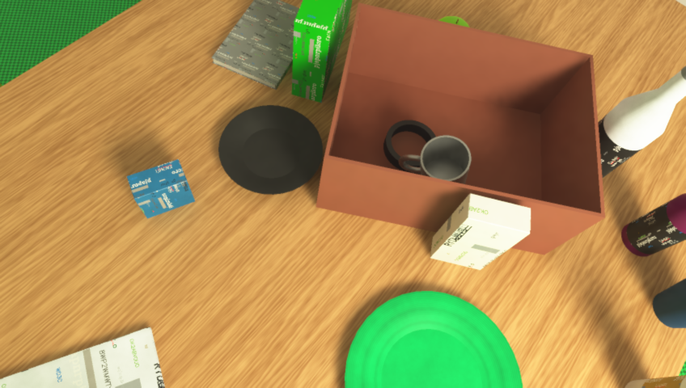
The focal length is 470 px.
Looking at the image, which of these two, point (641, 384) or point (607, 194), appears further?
point (607, 194)

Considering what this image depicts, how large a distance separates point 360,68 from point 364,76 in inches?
0.86

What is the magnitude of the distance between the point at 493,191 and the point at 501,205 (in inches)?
0.99

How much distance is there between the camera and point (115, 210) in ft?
2.484

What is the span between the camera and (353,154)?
849 millimetres

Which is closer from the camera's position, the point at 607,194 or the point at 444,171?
the point at 444,171

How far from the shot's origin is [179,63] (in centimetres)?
89.2

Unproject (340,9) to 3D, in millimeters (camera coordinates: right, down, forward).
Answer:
(-3, -304, 781)

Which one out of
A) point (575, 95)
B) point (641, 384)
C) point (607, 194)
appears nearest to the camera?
point (641, 384)

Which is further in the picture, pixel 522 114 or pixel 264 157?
pixel 522 114

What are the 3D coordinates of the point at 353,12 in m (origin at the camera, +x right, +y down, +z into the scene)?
(0.023, -0.383, 0.999)

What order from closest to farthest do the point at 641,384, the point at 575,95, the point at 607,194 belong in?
the point at 641,384 < the point at 575,95 < the point at 607,194

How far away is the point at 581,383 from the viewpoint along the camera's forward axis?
728 mm

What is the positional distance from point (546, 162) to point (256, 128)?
52.9cm

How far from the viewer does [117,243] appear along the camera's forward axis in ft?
2.412

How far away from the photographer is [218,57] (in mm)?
890

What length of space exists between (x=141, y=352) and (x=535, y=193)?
69.8 cm

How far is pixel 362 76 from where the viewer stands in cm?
92.6

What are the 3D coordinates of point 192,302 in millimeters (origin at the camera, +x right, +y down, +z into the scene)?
(-225, 163, 711)

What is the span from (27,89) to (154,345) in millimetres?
513

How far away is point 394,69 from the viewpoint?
896 mm

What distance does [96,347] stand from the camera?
2.165 feet

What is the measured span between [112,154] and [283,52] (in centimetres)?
36.2
